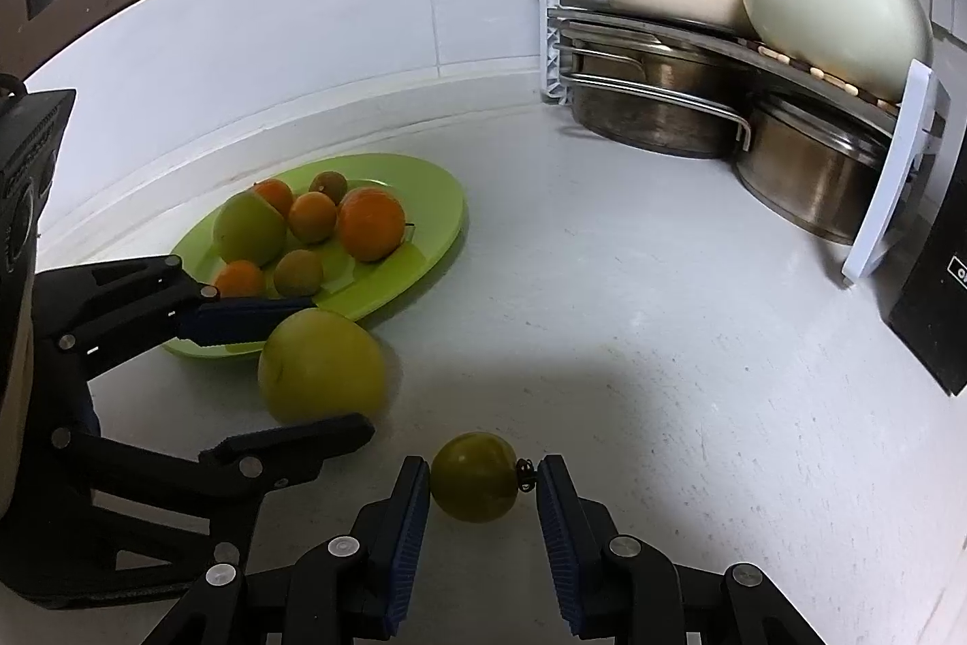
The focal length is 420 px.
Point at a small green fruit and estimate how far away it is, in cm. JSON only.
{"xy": [475, 477], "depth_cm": 11.5}
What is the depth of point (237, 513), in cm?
9.5
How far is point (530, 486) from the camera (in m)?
0.12
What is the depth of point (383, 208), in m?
0.21
